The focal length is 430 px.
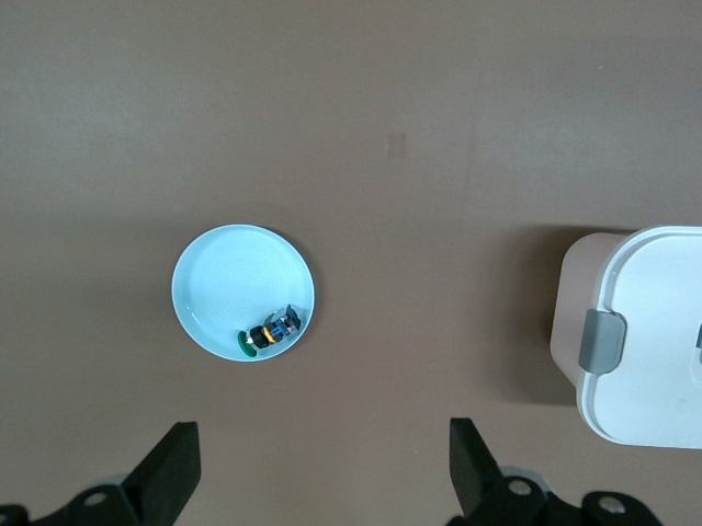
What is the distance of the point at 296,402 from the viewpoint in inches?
23.73

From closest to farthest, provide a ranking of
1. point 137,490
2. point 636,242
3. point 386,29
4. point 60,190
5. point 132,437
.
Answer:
point 137,490
point 636,242
point 386,29
point 60,190
point 132,437

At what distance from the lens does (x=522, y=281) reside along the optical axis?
1.853 feet

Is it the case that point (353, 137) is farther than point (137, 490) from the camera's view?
Yes

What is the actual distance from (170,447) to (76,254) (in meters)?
0.53

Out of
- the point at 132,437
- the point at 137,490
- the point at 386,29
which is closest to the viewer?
the point at 137,490

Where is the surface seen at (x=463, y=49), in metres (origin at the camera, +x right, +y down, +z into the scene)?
(0.130, -0.260, 0.504)

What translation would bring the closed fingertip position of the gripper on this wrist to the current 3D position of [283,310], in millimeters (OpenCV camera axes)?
(-82, -6, 393)

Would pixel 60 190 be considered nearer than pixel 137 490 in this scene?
No

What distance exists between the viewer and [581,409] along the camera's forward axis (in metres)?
0.44

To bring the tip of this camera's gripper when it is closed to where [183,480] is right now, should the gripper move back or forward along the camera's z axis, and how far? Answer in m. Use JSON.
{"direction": "back", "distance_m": 0.028}

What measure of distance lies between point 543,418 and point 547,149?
37.5cm

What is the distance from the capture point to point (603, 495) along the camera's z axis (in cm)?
9.9

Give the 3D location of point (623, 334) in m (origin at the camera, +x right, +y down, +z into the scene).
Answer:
(0.264, 0.066, 0.414)

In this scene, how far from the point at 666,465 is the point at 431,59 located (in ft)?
2.19

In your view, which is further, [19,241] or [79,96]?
[19,241]

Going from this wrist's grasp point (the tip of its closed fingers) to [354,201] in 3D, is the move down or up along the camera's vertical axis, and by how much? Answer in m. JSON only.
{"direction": "up", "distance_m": 0.147}

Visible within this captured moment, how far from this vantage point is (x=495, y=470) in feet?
0.38

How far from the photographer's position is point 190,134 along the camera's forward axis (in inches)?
20.64

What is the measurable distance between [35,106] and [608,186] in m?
0.72

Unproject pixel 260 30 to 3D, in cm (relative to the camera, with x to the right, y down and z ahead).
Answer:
(-11.1, -28.1, 49.9)

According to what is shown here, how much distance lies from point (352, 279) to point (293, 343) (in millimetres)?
114

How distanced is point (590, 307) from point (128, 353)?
0.58 m

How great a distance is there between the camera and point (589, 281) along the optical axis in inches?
17.56

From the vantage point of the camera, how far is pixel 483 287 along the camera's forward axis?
1.860 ft

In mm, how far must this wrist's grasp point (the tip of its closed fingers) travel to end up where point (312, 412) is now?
467

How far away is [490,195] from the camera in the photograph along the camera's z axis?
54.1 centimetres
